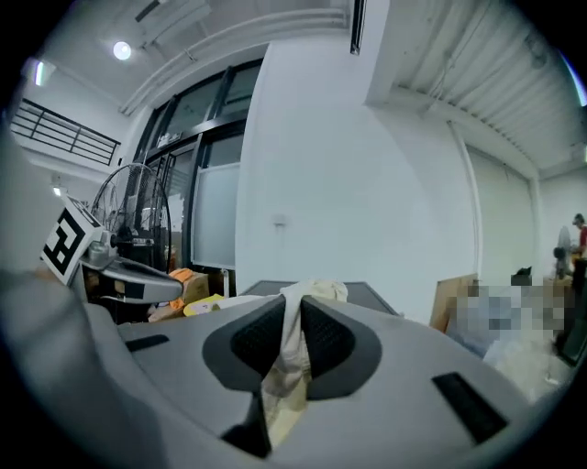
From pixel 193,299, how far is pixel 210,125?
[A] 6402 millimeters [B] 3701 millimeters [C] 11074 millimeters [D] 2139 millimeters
D
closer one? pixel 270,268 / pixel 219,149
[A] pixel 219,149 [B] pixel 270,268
B
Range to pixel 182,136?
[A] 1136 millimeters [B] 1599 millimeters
B
